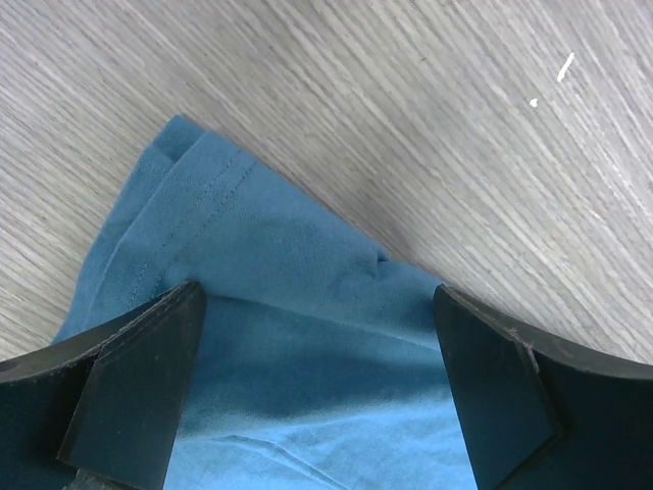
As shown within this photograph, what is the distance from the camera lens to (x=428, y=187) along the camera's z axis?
6.27 inches

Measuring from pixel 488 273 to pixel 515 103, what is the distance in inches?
2.76

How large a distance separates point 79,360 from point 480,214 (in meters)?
0.15

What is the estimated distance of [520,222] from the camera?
0.559 feet

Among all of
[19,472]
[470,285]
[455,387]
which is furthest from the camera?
[470,285]

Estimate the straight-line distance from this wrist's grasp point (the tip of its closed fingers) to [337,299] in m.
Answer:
0.01

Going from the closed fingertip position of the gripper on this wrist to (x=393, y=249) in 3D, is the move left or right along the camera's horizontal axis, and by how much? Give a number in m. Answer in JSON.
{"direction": "right", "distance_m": 0.030}

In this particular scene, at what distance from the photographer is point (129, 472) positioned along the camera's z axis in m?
0.09

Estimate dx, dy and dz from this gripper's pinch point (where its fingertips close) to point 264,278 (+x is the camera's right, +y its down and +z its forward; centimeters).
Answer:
(-2.1, -0.6, 0.3)

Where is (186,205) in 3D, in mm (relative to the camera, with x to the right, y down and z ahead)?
(-50, -15, 142)

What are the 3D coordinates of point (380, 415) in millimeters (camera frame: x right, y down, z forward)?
(23, 73, 174)

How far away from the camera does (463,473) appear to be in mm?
194

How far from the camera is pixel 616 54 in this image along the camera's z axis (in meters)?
0.16

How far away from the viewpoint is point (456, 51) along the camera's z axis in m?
0.15

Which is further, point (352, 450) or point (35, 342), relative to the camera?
point (352, 450)

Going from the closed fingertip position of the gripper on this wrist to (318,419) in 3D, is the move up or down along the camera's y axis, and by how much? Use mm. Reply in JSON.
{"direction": "down", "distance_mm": 54}

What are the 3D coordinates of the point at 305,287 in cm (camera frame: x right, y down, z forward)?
(-0.8, 1.5, 15.5)

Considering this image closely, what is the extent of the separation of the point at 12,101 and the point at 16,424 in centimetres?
11.3

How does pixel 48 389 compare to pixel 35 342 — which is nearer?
pixel 48 389

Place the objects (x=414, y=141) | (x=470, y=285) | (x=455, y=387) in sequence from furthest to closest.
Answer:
(x=470, y=285)
(x=414, y=141)
(x=455, y=387)

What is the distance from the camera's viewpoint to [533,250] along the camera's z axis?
6.90 inches

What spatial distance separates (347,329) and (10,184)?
0.430 ft

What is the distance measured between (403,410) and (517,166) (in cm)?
11.4

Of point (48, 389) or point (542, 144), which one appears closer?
point (48, 389)

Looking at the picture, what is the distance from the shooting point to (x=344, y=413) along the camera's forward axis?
168mm

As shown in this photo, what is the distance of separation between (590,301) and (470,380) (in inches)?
4.36

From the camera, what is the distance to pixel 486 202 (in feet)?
0.54
